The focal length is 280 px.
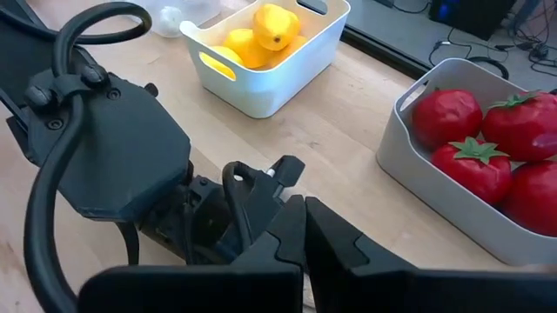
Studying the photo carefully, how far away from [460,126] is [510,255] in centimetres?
12.7

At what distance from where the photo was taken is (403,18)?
2093 millimetres

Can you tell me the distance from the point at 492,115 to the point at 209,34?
0.334 m

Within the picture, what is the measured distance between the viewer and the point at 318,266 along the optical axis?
8.2 cm

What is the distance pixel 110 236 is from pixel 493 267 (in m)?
0.366

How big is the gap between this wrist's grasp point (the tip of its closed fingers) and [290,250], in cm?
4.6

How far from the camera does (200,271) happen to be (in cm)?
3.5

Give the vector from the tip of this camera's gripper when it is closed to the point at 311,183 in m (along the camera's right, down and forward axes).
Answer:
(0.023, 0.010, 0.202)

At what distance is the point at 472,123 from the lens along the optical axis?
285mm

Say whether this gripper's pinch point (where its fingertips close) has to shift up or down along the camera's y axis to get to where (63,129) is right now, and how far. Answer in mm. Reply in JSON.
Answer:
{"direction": "up", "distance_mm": 32}

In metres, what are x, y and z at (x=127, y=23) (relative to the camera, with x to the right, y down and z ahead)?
(-0.254, -0.223, 0.465)

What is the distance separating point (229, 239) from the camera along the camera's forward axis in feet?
0.589

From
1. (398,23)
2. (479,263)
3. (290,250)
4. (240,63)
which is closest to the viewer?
(290,250)

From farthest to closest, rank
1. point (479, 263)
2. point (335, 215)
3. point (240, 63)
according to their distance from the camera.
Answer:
point (240, 63), point (479, 263), point (335, 215)

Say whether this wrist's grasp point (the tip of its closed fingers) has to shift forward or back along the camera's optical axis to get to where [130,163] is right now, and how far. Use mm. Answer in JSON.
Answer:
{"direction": "forward", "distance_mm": 30}

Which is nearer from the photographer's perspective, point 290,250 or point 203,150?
point 290,250

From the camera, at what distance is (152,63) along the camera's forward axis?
0.413 meters

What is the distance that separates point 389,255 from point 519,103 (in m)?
0.287

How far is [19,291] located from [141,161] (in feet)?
0.694

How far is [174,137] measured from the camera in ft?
0.493

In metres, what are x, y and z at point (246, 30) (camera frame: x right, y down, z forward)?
(-0.046, -0.171, 0.379)

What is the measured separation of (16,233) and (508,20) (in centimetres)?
263.0

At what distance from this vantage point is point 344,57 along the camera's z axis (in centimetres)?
44.0

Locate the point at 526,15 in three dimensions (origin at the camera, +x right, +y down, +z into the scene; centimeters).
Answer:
(165.8, -96.8, 189.9)

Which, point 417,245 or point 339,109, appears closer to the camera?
point 417,245

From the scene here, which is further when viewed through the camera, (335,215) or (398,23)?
(398,23)

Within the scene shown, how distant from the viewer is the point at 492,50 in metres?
1.901
